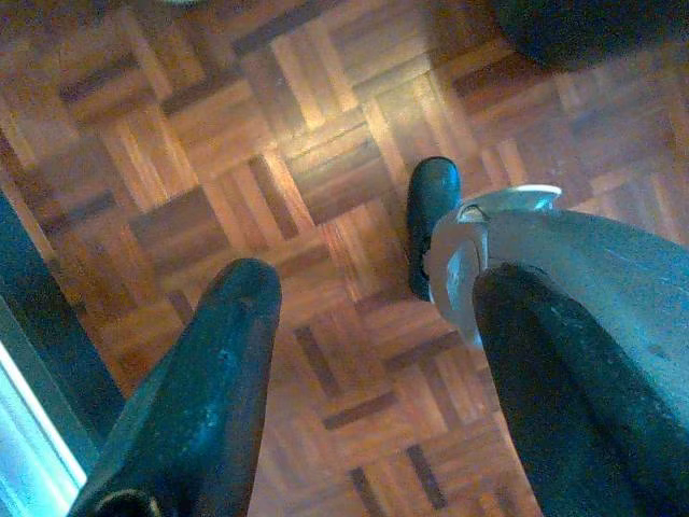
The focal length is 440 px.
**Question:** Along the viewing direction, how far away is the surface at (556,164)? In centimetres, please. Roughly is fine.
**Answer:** ~61 cm

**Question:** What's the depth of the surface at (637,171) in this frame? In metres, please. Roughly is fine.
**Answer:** ~0.60 m

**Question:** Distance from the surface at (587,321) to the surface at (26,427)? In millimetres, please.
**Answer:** ~707 mm

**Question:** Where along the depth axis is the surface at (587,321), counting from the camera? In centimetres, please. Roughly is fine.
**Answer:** ~7 cm

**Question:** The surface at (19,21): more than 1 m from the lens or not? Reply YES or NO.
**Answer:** NO

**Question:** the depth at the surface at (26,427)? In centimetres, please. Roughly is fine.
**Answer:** ~57 cm

